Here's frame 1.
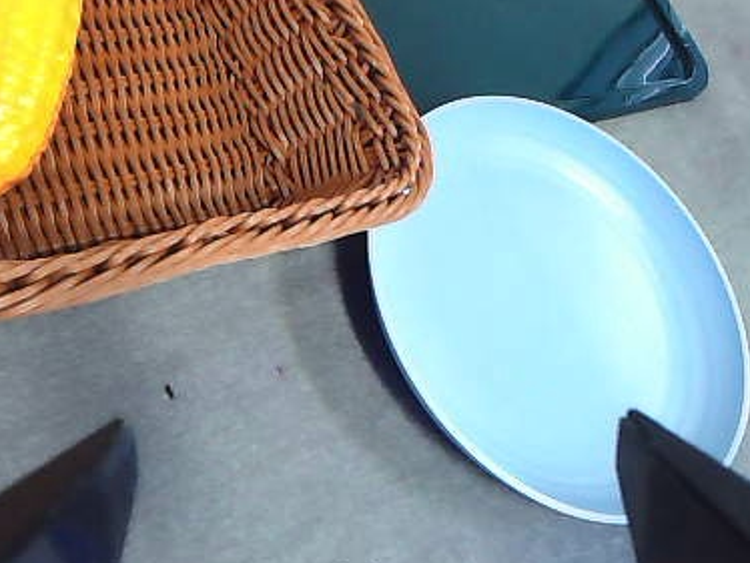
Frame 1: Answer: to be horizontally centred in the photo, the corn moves right.
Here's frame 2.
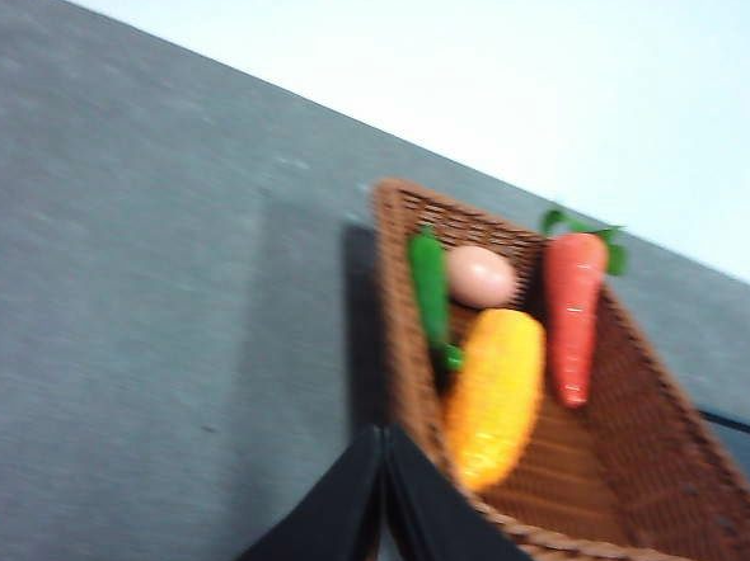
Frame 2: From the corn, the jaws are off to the left as seen in the photo.
